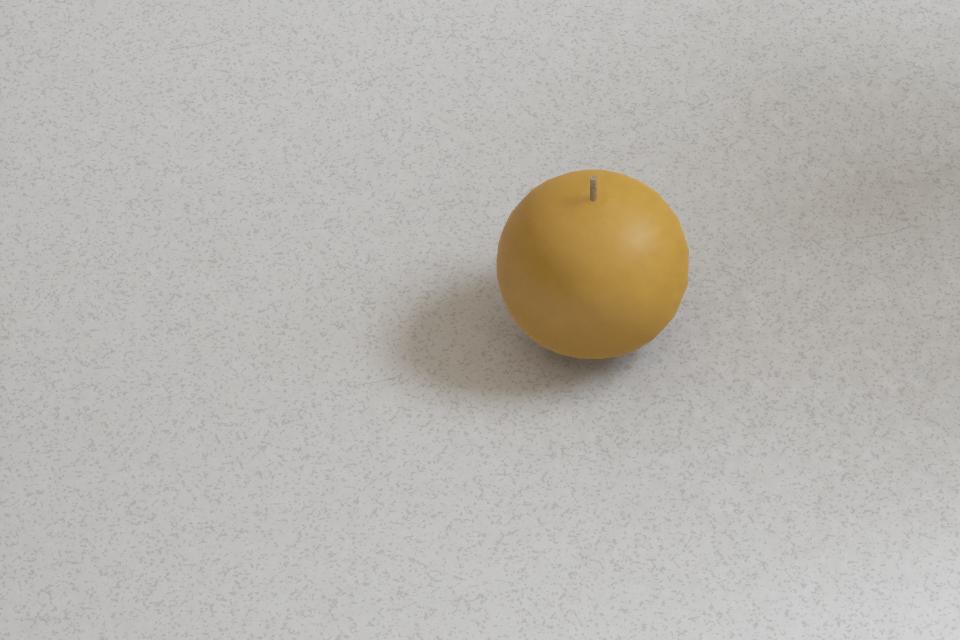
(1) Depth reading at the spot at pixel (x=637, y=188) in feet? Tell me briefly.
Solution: Its depth is about 4.2 ft.
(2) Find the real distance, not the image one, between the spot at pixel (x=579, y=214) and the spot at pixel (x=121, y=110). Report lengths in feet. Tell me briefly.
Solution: 0.8 ft or so.
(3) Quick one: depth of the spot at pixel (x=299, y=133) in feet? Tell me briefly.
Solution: It's roughly 4.5 ft from the lens.
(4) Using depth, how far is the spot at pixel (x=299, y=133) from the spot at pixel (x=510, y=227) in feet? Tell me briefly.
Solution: Somewhere around 0.5 ft.
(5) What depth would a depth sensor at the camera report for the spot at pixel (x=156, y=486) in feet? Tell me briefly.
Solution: Depth: 4.1 ft.
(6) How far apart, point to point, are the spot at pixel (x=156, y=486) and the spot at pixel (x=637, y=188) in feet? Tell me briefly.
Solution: It's about 0.7 ft.
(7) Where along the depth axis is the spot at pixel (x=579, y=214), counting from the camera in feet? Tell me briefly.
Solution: 4.1 ft.
